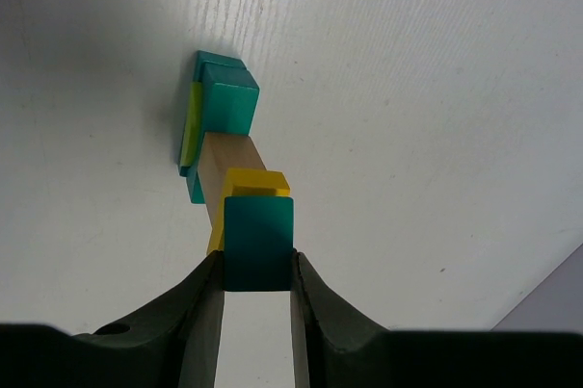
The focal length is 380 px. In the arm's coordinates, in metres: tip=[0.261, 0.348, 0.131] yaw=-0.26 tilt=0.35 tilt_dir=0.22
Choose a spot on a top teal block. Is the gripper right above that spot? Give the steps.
Top teal block: at (202, 57)
Spot straight below the gripper: (259, 258)
Gap right in the image ≈ 0.001 m
Gap up in the image ≈ 0.044 m
Image right, in the arm's axes = (cos(yaw), sin(yaw)) = (cos(-0.26), sin(-0.26)) = (0.966, -0.257)
Image up, in the arm's axes = (-sin(yaw), cos(yaw)) = (0.257, 0.966)
Move = gap right × image right + gap up × image up = 0.001 × (0.966, -0.257) + 0.044 × (0.257, 0.966) = (0.012, 0.042) m
Target = tip + move = (0.261, 0.348) + (0.012, 0.042) = (0.273, 0.390) m
Distance to move = √(0.012² + 0.042²) = 0.044 m
Lined up (within 0.02 m)? 0.044 ≥ 0.02, so no
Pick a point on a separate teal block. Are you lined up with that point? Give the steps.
Separate teal block: at (258, 224)
Spot straight below the gripper: (259, 258)
Gap right in the image ≈ 0.001 m
Gap up in the image ≈ 0.014 m
Image right, in the arm's axes = (cos(yaw), sin(yaw)) = (cos(-0.26), sin(-0.26)) = (0.966, -0.257)
Image up, in the arm's axes = (-sin(yaw), cos(yaw)) = (0.257, 0.966)
Move = gap right × image right + gap up × image up = 0.001 × (0.966, -0.257) + 0.014 × (0.257, 0.966) = (0.005, 0.013) m
Target = tip + move = (0.261, 0.348) + (0.005, 0.013) = (0.266, 0.361) m
Distance to move = √(0.005² + 0.013²) = 0.014 m
Lined up (within 0.02 m)? 0.014 < 0.02, so yes
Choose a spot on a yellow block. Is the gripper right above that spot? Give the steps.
Yellow block: at (243, 182)
Spot straight below the gripper: (259, 258)
Gap right in the image ≈ 0.000 m
Gap up in the image ≈ 0.023 m
Image right, in the arm's axes = (cos(yaw), sin(yaw)) = (cos(-0.26), sin(-0.26)) = (0.966, -0.257)
Image up, in the arm's axes = (-sin(yaw), cos(yaw)) = (0.257, 0.966)
Move = gap right × image right + gap up × image up = 0.000 × (0.966, -0.257) + 0.023 × (0.257, 0.966) = (0.006, 0.022) m
Target = tip + move = (0.261, 0.348) + (0.006, 0.022) = (0.267, 0.370) m
Distance to move = √(0.006² + 0.022²) = 0.023 m
Lined up (within 0.02 m)? 0.023 ≥ 0.02, so no
